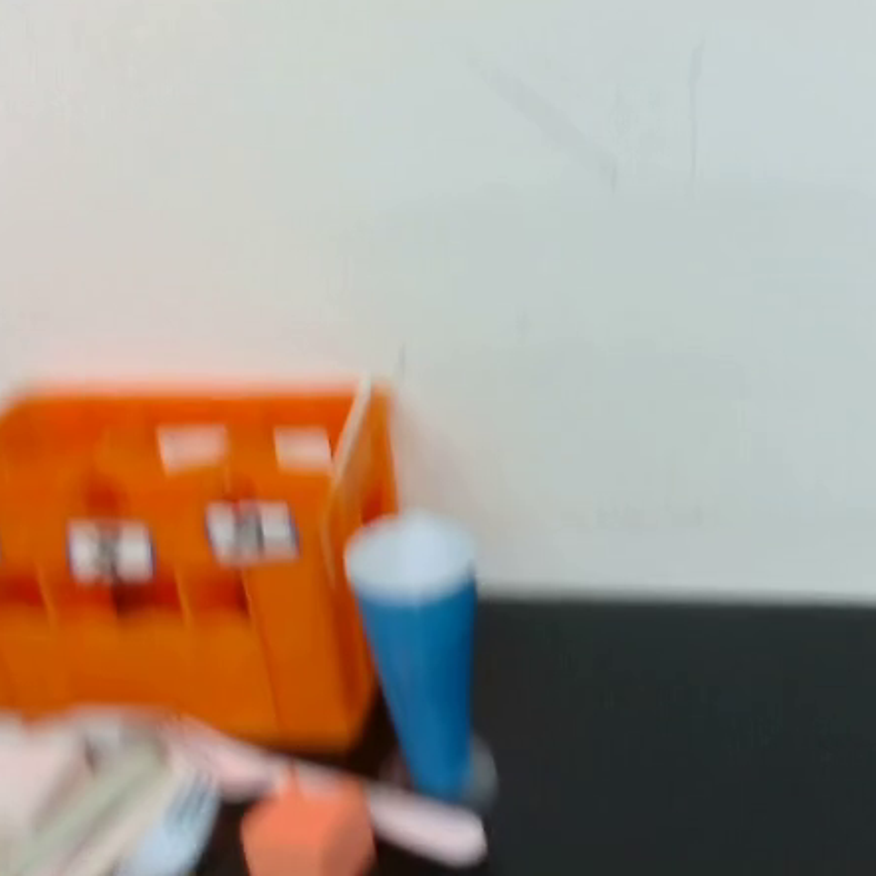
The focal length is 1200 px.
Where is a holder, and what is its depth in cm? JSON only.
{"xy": [155, 540], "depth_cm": 53.7}
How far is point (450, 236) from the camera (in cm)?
60.3
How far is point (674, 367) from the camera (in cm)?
62.5
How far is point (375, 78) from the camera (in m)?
0.568
